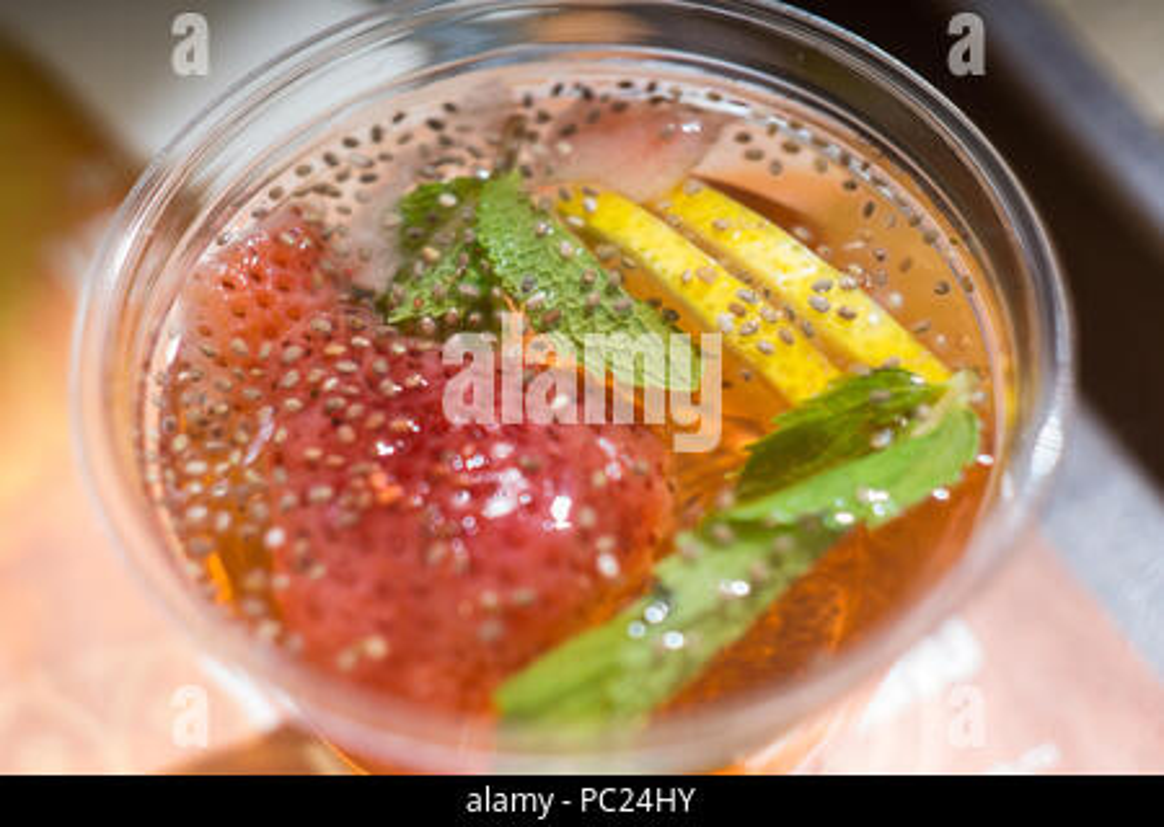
1. Could you estimate how far the mint sprig located at column 733, row 575 is from the camera?
15.8 cm
2. Give the depth of the red strawberry located at column 420, row 505 relative to the camera.
16.1 cm
3. Give me the range from the camera to the lemon slice located at column 797, row 280.
17.5 cm
4. Would the surface at column 252, row 125 be farther from the viewpoint than the surface at column 1023, row 138?
no
5. For the detox drink and the surface at column 53, row 538, whose distance to the camera is larger?
the surface at column 53, row 538
6. Can you tell how far the surface at column 254, row 326 is from the camera?
17.5 cm
7. How far off is the detox drink located at column 575, row 396 from the lemon slice located at column 797, row 280?
2.4 cm
8. For the log: distance between the red strawberry located at column 420, row 505 and the surface at column 1023, row 138?
10.2 cm
